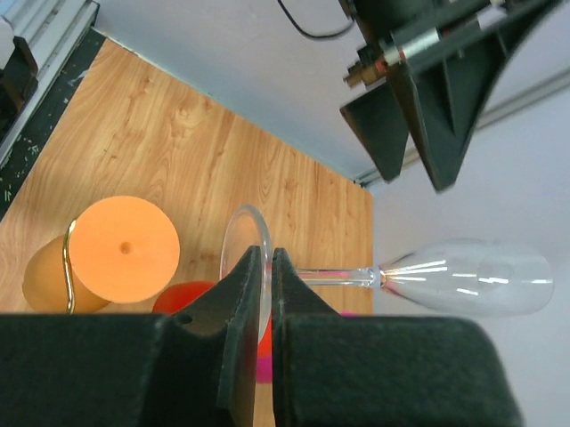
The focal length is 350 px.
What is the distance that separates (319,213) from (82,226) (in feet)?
1.994

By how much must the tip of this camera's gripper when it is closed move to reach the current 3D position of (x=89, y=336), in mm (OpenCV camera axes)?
(-12, -8, -116)

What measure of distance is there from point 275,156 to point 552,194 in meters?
0.524

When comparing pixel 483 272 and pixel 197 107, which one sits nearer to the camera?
pixel 483 272

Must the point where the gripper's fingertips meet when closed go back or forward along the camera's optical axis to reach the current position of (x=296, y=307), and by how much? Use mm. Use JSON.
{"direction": "back", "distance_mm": 65}

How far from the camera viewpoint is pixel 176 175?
1.987 feet

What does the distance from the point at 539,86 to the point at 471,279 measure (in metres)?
0.655

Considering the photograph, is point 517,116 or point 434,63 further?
point 517,116

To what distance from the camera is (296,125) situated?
0.835 meters

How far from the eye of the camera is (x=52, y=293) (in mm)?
293

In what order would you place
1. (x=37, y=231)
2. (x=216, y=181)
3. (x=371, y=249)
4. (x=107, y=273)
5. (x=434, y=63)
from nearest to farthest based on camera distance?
1. (x=434, y=63)
2. (x=107, y=273)
3. (x=37, y=231)
4. (x=216, y=181)
5. (x=371, y=249)

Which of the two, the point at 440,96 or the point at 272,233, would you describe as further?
the point at 272,233

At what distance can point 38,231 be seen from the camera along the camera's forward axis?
1.486ft

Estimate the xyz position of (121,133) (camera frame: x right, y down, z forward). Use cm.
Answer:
(-26.5, -12.8, 56.8)

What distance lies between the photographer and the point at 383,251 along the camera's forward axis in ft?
2.783

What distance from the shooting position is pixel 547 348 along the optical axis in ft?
1.718

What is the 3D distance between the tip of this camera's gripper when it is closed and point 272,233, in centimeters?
54.3

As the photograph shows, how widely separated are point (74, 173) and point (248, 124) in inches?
14.26

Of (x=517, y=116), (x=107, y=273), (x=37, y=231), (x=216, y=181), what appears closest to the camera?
(x=107, y=273)

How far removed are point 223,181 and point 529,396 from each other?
60.8 cm

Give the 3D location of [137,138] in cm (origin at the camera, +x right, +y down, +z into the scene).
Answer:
(-24.5, -12.3, 58.3)

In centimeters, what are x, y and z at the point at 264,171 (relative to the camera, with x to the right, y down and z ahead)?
(-3.7, -8.5, 73.6)

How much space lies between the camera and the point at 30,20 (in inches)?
21.14

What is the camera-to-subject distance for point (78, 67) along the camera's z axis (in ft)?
1.857

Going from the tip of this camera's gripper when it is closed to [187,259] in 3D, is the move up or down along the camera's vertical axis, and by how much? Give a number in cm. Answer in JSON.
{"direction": "down", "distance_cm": 5.9}

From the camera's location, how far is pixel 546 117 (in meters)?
0.651

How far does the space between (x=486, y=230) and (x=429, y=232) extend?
122mm
